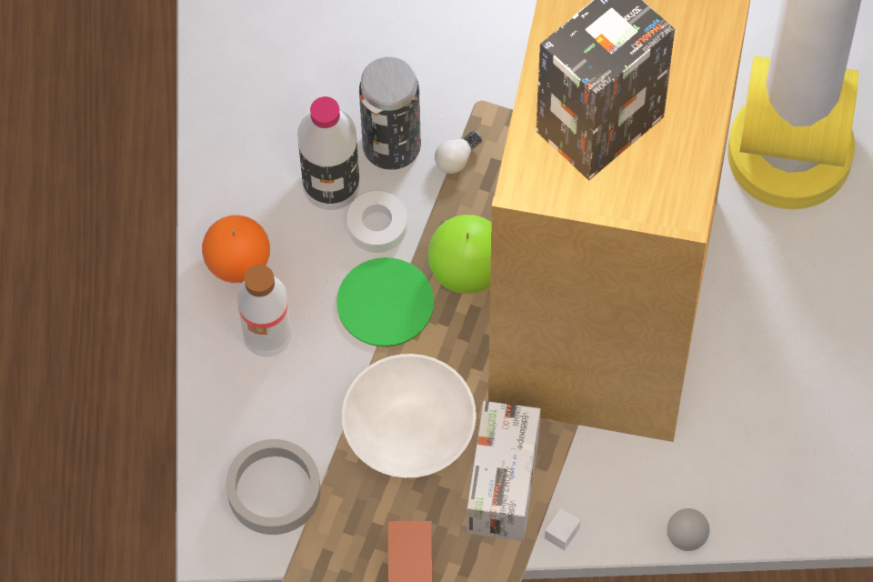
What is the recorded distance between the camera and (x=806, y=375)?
10.149ft

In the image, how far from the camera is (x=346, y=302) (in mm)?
3128

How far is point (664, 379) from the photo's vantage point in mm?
2927

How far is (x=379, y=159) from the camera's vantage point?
317.7cm

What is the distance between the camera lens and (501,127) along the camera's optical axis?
322.0 cm

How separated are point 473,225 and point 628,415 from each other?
257 millimetres

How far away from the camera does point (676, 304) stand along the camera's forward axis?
9.089 ft

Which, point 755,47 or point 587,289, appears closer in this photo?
point 587,289

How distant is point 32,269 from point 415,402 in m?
1.117

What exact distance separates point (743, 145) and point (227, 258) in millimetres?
546

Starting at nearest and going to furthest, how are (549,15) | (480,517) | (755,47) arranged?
1. (549,15)
2. (480,517)
3. (755,47)

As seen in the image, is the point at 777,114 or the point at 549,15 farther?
the point at 777,114

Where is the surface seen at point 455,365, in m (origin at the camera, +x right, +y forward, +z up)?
(0.019, 3.101, -0.077)

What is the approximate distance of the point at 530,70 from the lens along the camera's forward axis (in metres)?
2.724

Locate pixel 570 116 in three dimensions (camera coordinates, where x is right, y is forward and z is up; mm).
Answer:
(117, 2609, 152)

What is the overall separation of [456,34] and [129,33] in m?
1.047

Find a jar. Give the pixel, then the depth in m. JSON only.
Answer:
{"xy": [390, 113], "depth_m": 3.084}

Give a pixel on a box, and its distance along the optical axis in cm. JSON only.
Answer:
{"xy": [503, 471], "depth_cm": 297.4}

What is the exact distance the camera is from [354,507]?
303.4 centimetres
